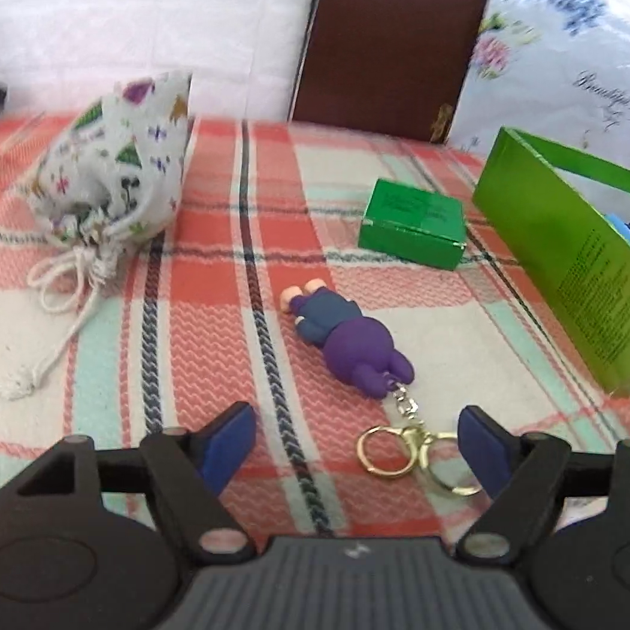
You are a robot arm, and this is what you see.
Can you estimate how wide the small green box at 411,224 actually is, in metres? About 0.058 m
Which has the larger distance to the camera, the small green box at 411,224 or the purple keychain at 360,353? The small green box
